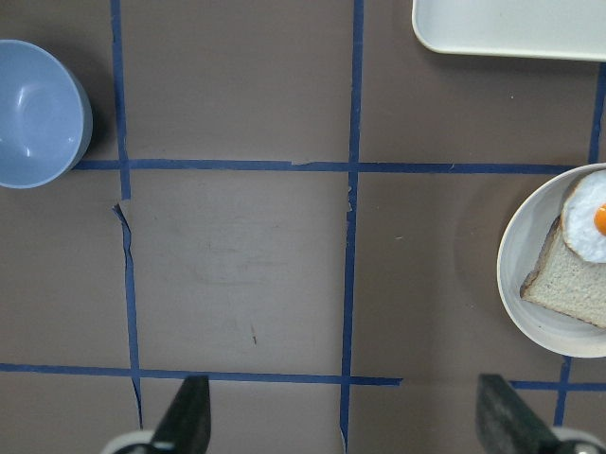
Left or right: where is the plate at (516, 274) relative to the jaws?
right
